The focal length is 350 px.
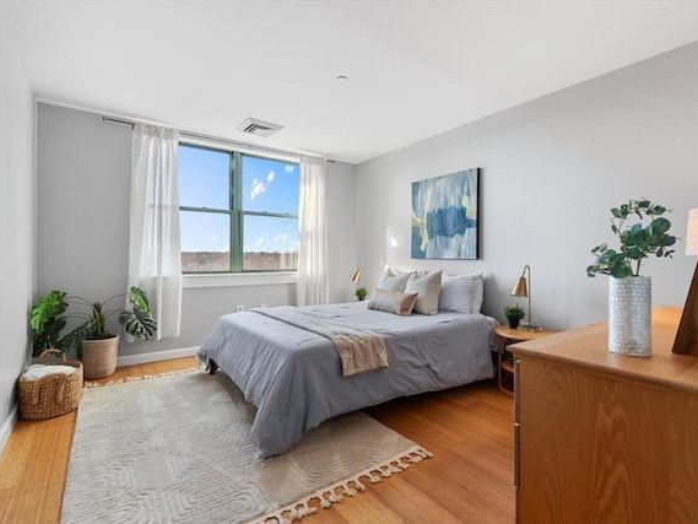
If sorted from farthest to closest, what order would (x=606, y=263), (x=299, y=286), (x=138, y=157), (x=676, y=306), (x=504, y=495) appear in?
(x=299, y=286) → (x=138, y=157) → (x=676, y=306) → (x=504, y=495) → (x=606, y=263)

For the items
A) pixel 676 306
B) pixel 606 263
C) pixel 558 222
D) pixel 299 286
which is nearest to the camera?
pixel 606 263

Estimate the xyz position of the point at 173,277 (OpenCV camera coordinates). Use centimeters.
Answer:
(-188, 17, 376)

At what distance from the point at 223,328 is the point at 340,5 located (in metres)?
2.47

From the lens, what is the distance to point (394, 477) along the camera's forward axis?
180cm

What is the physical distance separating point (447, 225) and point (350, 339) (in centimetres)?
208

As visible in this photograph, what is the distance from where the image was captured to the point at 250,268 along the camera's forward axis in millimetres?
4483

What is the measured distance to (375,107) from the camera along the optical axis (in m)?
3.27

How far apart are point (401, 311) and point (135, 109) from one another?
10.4 feet

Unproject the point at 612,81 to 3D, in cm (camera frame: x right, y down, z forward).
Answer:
(198, -136, 263)

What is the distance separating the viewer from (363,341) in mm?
2348

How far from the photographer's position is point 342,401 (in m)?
2.21

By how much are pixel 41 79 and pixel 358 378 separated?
3.41 m

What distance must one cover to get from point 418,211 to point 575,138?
172 cm

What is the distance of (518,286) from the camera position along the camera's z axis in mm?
2999

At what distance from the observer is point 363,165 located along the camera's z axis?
16.9ft

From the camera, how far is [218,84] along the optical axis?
111 inches

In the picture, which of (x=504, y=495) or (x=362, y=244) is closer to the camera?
(x=504, y=495)

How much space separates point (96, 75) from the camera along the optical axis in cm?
273

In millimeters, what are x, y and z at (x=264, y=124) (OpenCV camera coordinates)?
(-876, -1424, 3630)

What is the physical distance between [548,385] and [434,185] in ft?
10.7

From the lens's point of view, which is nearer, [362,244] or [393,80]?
[393,80]

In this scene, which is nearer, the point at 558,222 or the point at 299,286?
the point at 558,222
